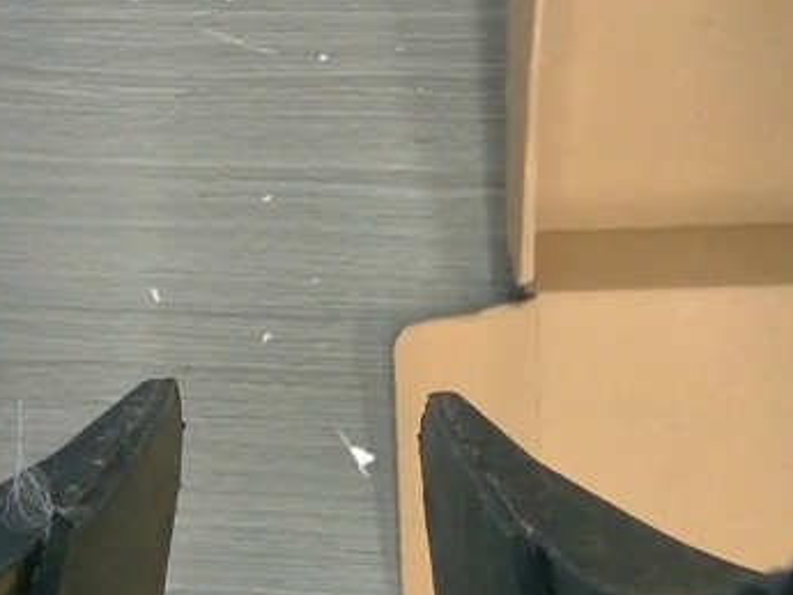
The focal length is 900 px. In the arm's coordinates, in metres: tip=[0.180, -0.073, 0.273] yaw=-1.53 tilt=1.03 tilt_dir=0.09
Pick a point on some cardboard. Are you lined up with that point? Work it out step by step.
Cardboard: pixel (771, 348)
Where the gripper would land if lowered straight down: (345, 416)
Gap right in the image ≈ 0.175 m
Gap up in the image ≈ 0.028 m
Image right, in the arm's axes = (cos(yaw), sin(yaw)) = (cos(-1.53), sin(-1.53)) = (0.041, -0.999)
Image up, in the arm's axes = (-sin(yaw), cos(yaw)) = (0.999, 0.041)
Move = gap right · image right + gap up · image up = 0.175 · (0.041, -0.999) + 0.028 · (0.999, 0.041) = (0.035, -0.174) m
New position = tip + move = (0.180, -0.073) + (0.035, -0.174) = (0.215, -0.247) m
Distance to move = √(0.035² + (-0.174)²) = 0.177 m
Lined up (within 0.02 m)? 0.177 ≥ 0.02, so no
